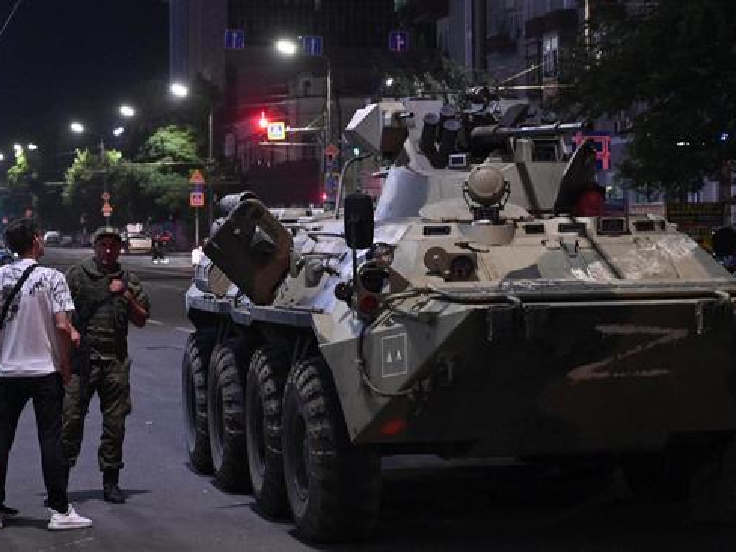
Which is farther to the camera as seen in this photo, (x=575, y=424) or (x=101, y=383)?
(x=101, y=383)

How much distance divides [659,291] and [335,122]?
69.4 m

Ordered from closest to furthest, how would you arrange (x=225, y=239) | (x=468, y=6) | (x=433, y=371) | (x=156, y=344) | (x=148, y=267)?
(x=433, y=371) < (x=225, y=239) < (x=156, y=344) < (x=468, y=6) < (x=148, y=267)

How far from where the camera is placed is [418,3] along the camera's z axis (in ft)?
228

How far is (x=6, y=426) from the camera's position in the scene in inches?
390

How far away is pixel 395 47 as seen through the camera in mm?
59919

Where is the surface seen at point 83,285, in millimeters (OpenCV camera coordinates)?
(-1987, 69, 11279)

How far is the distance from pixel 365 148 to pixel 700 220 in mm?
25512

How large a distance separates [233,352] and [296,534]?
7.54ft

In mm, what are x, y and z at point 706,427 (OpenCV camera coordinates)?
(1910, 855, 9135)

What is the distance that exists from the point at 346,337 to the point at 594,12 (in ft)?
120

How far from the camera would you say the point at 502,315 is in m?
8.56

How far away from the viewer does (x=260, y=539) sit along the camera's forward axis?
964cm

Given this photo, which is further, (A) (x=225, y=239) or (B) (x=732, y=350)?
(A) (x=225, y=239)

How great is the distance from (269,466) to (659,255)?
2.76 metres

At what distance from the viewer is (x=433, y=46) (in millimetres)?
78471

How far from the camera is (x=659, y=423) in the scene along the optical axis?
905 cm

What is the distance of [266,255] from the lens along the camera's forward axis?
10.9 metres

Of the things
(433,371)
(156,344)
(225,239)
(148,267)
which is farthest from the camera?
(148,267)

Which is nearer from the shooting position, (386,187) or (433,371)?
(433,371)

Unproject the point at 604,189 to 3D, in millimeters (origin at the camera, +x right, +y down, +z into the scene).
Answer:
(1592, -585, 10922)

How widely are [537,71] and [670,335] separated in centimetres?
4659

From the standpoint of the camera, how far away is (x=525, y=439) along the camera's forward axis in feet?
29.4
